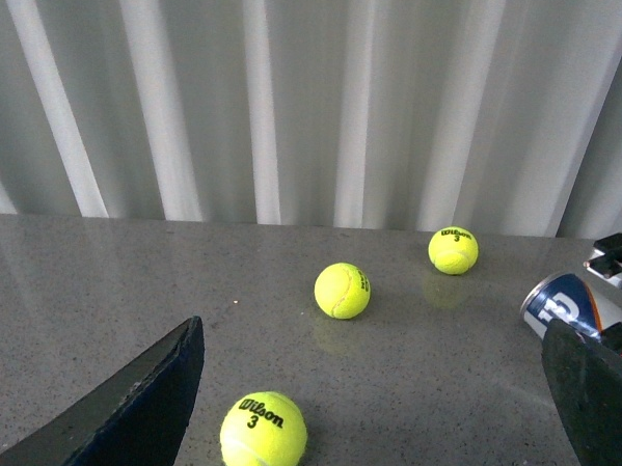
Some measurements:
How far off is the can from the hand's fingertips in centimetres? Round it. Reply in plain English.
That's about 35 centimetres.
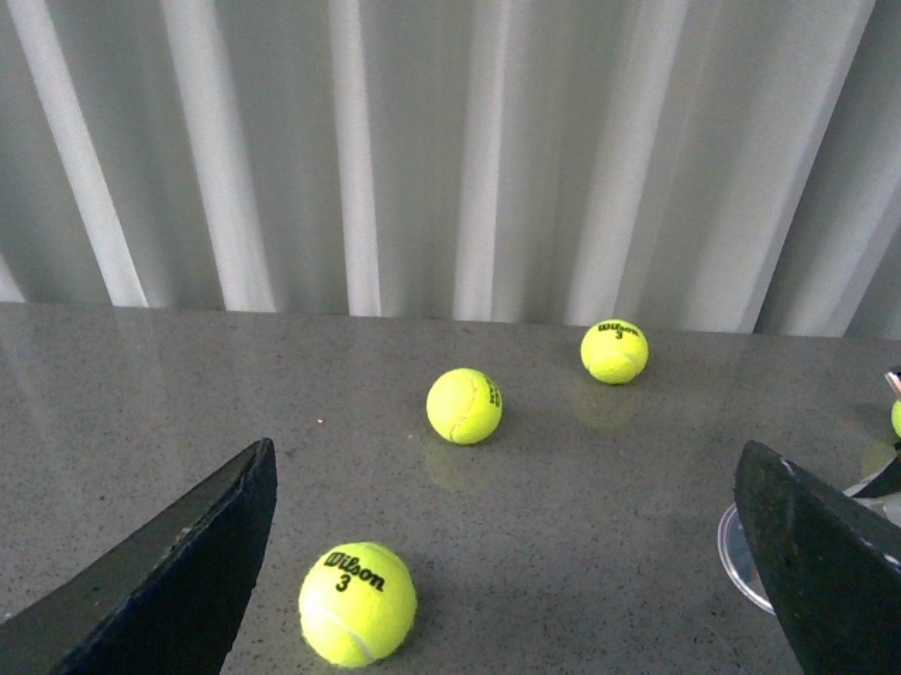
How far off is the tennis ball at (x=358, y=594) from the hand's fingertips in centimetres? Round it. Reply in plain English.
That's about 25 centimetres.
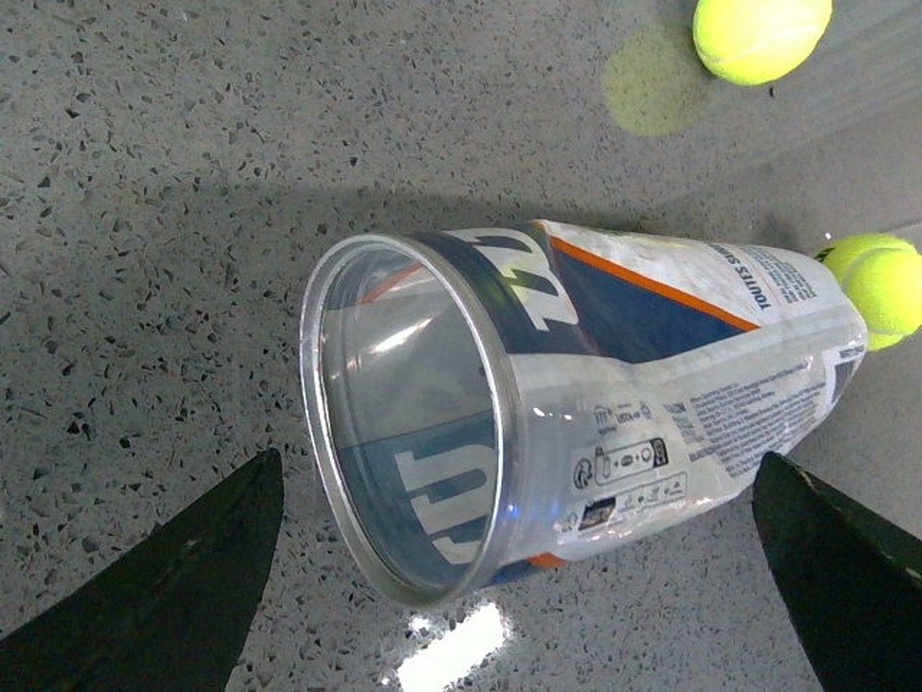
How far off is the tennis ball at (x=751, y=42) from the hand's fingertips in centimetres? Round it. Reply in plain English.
That's about 30 centimetres.
